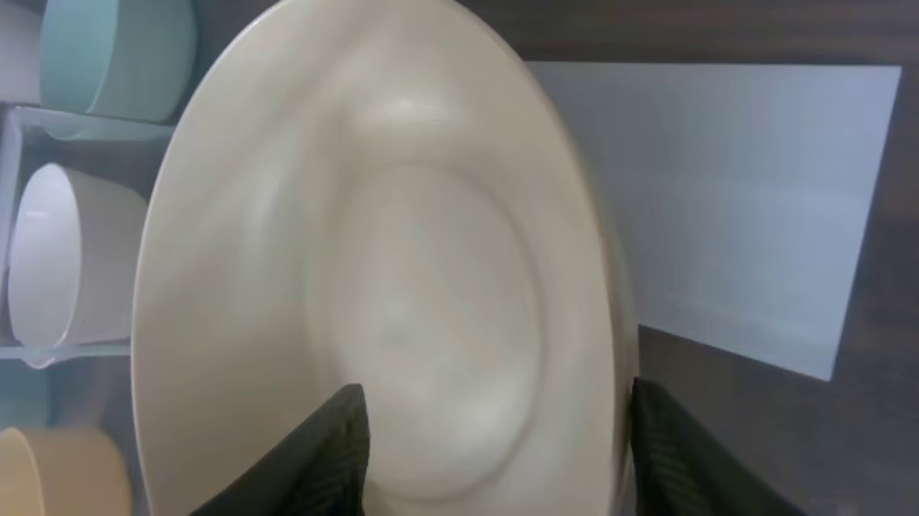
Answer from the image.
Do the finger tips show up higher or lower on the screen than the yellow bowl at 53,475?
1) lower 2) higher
2
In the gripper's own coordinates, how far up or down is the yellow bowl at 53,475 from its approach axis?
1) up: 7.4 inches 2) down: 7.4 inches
2
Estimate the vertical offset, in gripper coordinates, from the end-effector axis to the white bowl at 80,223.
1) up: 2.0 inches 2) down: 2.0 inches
2
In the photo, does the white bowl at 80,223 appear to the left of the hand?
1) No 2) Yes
2
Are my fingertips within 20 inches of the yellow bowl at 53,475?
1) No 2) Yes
2
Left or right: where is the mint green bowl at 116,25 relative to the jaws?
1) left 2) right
1
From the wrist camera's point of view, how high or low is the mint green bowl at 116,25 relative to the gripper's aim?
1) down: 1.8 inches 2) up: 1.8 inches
2
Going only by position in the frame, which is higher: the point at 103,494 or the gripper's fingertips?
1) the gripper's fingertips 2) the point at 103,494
1
